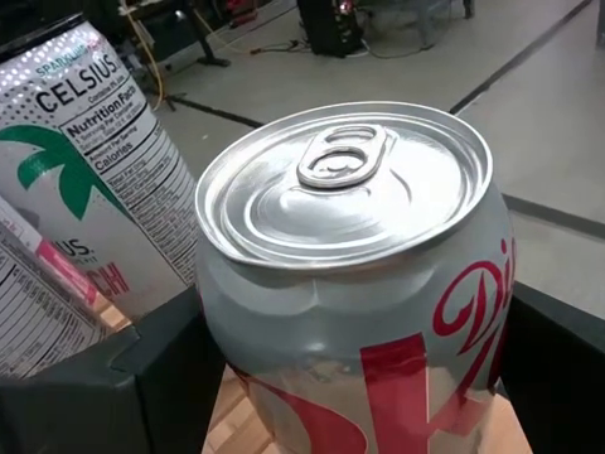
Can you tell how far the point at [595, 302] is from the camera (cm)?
117.2 cm
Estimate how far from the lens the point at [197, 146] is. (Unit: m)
2.994 m
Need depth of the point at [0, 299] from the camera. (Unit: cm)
12.9 cm
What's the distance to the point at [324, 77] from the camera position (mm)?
3171 mm
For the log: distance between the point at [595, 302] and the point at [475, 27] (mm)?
2514 mm
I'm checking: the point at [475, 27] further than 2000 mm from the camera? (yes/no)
yes
